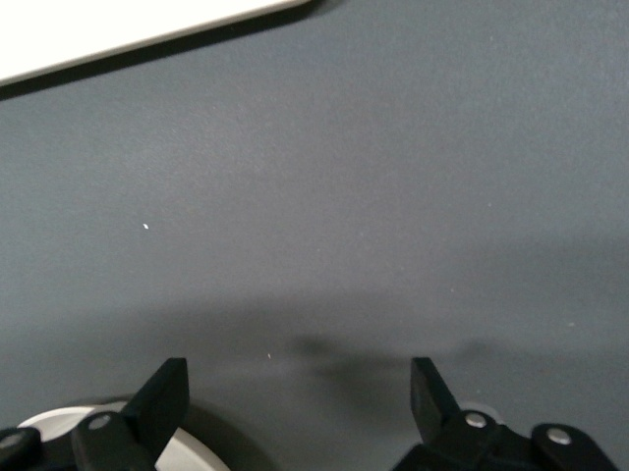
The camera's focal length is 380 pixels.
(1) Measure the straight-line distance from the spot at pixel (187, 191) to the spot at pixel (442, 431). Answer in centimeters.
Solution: 17.1
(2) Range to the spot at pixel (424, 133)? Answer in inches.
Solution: 7.2
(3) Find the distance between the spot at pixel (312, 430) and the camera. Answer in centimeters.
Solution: 20.9
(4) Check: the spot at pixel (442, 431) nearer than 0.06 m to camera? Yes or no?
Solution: no
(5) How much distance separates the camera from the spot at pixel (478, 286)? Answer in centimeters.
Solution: 18.4
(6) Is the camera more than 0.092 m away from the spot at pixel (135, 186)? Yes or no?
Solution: yes
